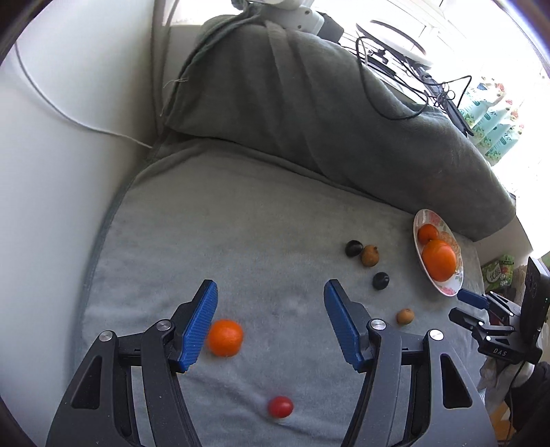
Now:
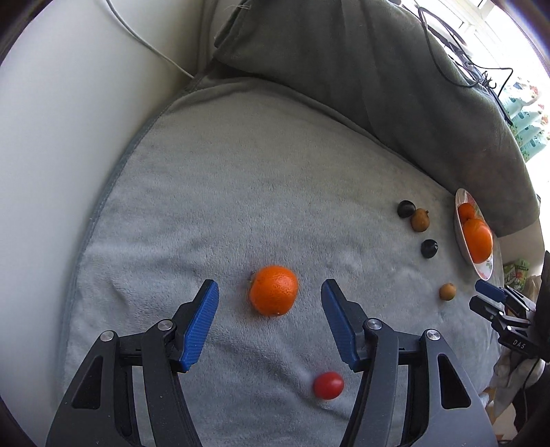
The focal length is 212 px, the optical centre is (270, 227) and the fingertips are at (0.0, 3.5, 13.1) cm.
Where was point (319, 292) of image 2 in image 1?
[266, 335]
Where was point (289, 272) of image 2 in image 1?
[235, 324]
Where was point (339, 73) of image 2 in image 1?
[281, 125]
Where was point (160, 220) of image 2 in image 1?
[138, 286]
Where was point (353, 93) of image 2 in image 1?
[298, 141]
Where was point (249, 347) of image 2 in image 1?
[212, 379]
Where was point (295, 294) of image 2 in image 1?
[240, 340]
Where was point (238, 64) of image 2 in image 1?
[188, 130]
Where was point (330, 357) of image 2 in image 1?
[281, 384]
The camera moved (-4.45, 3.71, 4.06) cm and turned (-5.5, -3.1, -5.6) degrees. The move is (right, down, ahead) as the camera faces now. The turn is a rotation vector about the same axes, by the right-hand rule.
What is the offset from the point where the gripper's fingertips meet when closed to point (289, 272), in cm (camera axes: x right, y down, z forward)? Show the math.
Match in image 1: (235, 324)
Lens distortion: too large to triangulate
Estimated depth ≈ 14.5 cm
Right of the camera = (x − centre x) × depth / focal length = (289 − 270) × 14.5 / 212 = 1.3 cm
Down from the camera = (y − centre y) × depth / focal length = (272 − 227) × 14.5 / 212 = 3.1 cm
Offset = (right, down, depth) − fingertips = (1.3, 3.1, 14.5) − (0.0, 3.5, 13.1) = (1.3, -0.4, 1.4) cm
Between the fingers? maybe
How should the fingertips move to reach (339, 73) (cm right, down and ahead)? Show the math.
Match in image 1: (281, 125)
Lens distortion: too large to triangulate
Estimated depth ≈ 20.3 cm
Right of the camera ≈ 8.6 cm
Down from the camera ≈ -19.3 cm
Offset = (right, down, depth) − fingertips = (8.6, -19.3, 20.3) − (0.0, 3.5, 13.1) = (8.6, -22.8, 7.2) cm
Between the fingers? no
